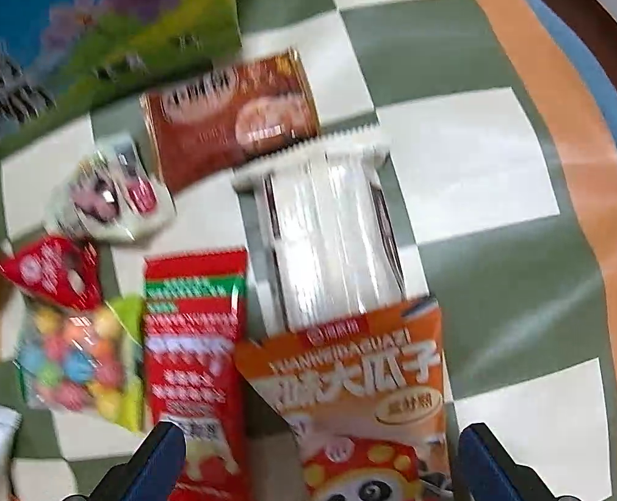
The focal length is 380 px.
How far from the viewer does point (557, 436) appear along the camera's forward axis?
0.344 ft

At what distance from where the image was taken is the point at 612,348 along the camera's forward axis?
110 millimetres

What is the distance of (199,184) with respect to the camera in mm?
155

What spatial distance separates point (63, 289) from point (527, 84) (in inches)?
8.95

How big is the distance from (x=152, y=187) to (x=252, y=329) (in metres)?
0.077

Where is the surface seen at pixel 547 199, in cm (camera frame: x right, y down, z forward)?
(9.3, -2.5, 12.8)

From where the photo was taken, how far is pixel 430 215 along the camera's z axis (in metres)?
0.132

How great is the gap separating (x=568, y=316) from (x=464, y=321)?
0.043 m

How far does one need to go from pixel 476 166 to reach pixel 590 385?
9.6cm

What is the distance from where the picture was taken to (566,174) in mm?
129

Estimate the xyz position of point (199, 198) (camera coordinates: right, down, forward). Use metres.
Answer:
(-0.045, -0.023, 0.153)

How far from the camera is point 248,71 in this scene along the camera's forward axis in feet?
0.527

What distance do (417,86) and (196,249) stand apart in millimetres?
112

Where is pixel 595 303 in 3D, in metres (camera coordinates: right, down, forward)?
(0.111, 0.014, 0.115)

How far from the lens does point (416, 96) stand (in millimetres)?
144

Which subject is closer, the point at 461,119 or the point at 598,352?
the point at 598,352

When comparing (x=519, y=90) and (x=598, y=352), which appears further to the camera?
(x=519, y=90)

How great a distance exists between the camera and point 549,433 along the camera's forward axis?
0.347 feet

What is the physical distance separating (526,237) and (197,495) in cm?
16.0

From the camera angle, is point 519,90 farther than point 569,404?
Yes

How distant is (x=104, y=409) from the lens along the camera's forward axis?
136mm
